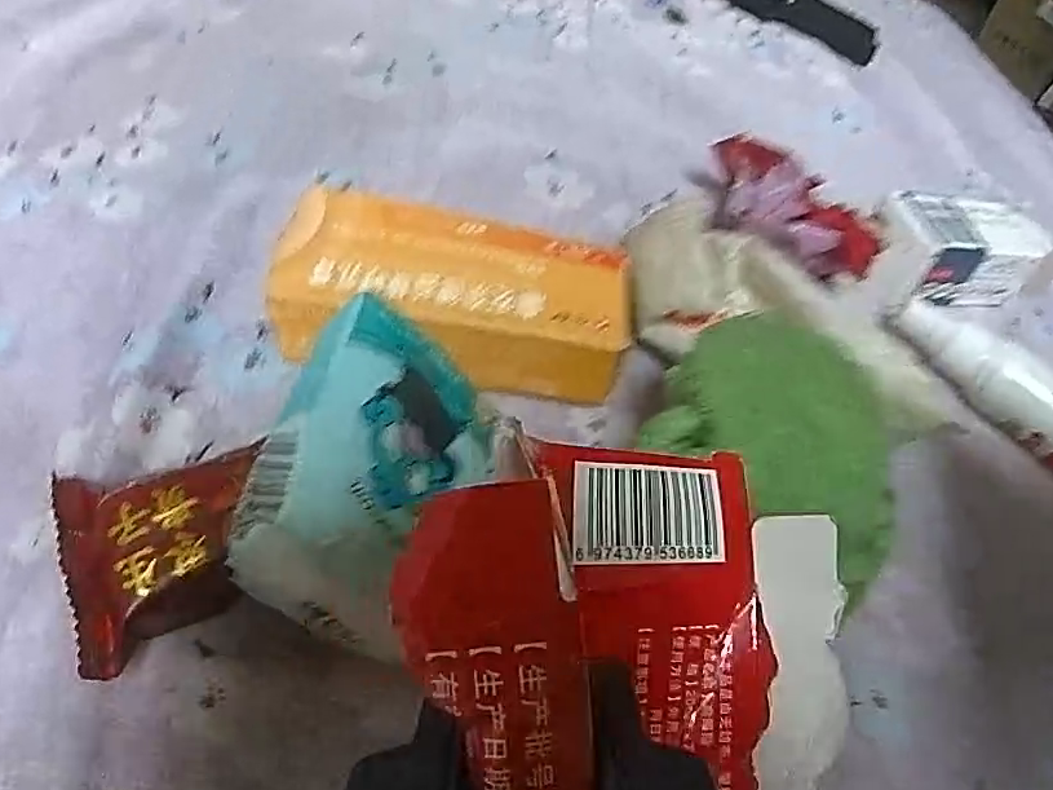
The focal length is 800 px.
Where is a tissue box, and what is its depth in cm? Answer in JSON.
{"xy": [532, 310], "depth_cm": 21.9}
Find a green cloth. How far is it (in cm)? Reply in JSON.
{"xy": [769, 393], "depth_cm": 16.8}
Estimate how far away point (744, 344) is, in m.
0.179
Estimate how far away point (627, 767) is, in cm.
8.8
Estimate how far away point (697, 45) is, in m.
0.400
